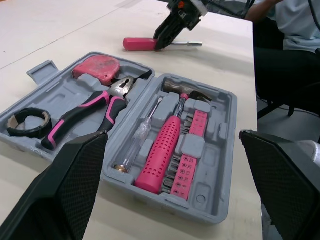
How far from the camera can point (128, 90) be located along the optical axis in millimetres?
279

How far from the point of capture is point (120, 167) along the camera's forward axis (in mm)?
191

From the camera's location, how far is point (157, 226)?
0.170 m

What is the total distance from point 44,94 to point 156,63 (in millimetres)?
201

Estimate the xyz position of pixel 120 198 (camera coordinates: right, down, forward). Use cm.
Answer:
(-3.7, 7.3, 18.3)

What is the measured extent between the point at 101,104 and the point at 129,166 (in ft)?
0.317

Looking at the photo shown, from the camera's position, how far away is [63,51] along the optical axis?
36.9 centimetres

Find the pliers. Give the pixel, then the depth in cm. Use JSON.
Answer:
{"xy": [83, 112], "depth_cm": 23.5}

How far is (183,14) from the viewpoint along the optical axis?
368 millimetres

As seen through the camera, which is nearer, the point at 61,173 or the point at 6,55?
the point at 61,173

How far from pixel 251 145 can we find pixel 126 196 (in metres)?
0.134

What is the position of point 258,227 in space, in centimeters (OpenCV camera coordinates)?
(9.0, 9.8, 17.9)

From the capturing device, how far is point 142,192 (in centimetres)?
17.1

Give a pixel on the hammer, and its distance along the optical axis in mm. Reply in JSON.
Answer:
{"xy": [164, 151], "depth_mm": 207}

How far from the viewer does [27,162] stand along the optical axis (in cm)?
19.8

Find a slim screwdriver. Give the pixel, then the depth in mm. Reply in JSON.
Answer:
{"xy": [142, 131], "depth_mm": 226}

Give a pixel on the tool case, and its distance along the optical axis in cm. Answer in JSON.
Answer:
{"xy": [206, 193], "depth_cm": 18.6}

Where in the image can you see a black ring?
(20, 131)

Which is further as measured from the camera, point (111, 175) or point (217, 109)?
point (217, 109)

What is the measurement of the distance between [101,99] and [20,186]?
0.124 metres

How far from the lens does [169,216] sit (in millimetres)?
177

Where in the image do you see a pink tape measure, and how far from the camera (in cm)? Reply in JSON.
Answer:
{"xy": [96, 69], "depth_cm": 29.5}

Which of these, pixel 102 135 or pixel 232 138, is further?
pixel 232 138
